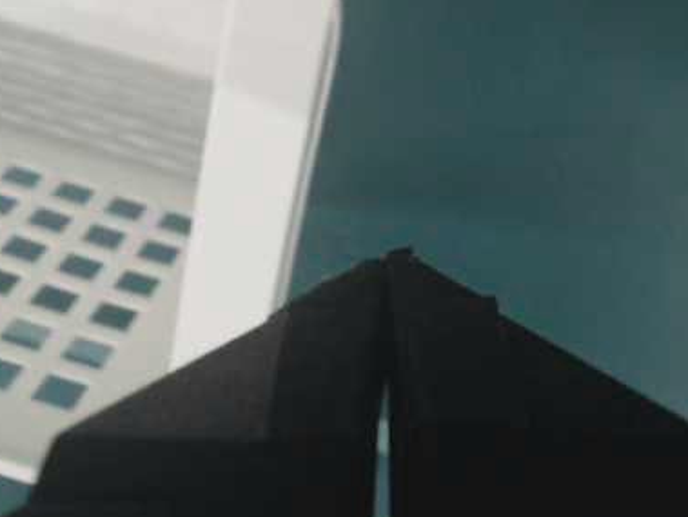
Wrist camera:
* **the spot at pixel 583,291 camera depth:** 329 millimetres
* **the spot at pixel 583,291 distance from the spot at pixel 594,71:** 63 millimetres
* **3D dist the spot at pixel 478,33 to the spot at pixel 458,242:** 60 millimetres
